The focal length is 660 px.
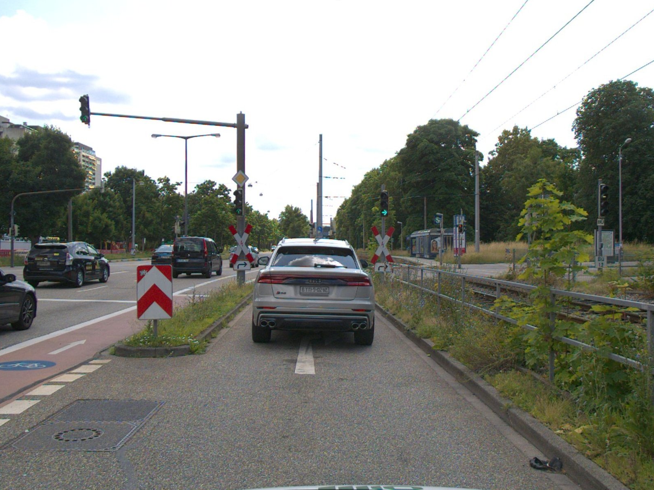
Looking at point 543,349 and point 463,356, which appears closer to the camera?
point 543,349

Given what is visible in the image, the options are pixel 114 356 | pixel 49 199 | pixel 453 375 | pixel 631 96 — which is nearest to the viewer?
pixel 453 375

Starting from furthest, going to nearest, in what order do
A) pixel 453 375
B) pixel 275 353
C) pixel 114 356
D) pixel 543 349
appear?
1. pixel 275 353
2. pixel 114 356
3. pixel 453 375
4. pixel 543 349

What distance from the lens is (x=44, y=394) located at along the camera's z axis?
6.58 m

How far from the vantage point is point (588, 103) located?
2809 inches

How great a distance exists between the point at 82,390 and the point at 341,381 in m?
2.81

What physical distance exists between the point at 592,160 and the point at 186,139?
43.1 meters

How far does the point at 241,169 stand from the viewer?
21956 mm

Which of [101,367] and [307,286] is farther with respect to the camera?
[307,286]

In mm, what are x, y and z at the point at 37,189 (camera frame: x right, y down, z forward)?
(-25389, -4663, 58243)

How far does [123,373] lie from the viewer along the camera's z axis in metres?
7.87

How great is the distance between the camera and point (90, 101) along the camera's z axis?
2165 centimetres

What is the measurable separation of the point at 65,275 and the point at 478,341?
59.0ft

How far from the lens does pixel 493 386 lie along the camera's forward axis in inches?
274

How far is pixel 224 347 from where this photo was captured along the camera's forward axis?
10086 millimetres

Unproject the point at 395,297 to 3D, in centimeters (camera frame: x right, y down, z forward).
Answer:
(156, 113, 1493)

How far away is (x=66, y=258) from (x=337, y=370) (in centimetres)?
1681

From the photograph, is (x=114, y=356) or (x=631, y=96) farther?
(x=631, y=96)

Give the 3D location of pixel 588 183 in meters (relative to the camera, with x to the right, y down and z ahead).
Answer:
(28.94, -6.44, 72.63)

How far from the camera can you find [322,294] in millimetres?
9834

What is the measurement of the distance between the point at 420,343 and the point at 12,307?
6842mm

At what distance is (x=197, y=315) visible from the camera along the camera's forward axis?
1174 centimetres

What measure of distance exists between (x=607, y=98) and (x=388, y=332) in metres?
66.3
